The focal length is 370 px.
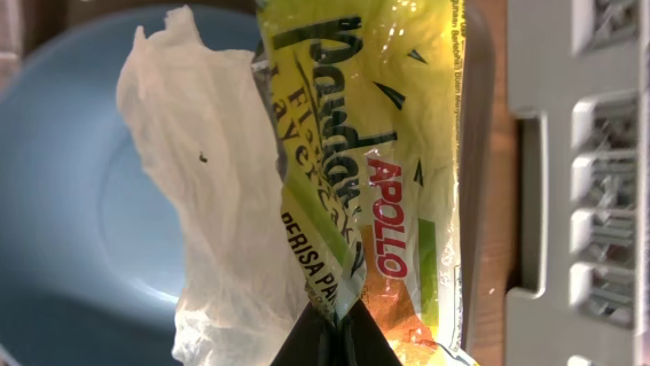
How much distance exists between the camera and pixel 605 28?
0.821 ft

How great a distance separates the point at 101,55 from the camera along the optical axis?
171 mm

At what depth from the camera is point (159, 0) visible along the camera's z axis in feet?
0.701

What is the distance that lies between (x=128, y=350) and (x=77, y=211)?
79mm

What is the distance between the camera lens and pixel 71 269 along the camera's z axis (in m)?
0.193

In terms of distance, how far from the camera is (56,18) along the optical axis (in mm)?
195

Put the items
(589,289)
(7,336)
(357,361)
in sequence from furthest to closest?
(589,289), (7,336), (357,361)

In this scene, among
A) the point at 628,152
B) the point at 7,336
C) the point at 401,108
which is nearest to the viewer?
the point at 401,108

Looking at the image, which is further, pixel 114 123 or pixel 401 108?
pixel 114 123

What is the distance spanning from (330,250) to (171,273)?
17.1 centimetres

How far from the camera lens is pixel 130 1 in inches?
8.20

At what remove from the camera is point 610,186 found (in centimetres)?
25.4

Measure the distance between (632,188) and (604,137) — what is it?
0.041 metres

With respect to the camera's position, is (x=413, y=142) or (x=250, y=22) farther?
(x=250, y=22)

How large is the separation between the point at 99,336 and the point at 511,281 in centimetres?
31.2

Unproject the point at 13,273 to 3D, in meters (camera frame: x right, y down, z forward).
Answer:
(-0.138, 0.040, 0.166)

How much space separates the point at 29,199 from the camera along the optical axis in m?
0.172

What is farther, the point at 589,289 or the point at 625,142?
the point at 589,289

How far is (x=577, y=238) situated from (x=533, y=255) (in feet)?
0.134

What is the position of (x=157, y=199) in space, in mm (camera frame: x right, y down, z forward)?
(-96, 9, 215)

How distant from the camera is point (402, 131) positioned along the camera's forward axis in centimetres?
8.6

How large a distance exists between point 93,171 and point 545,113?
0.312 meters

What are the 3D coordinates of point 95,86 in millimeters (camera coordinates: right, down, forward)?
(-108, -46, 177)
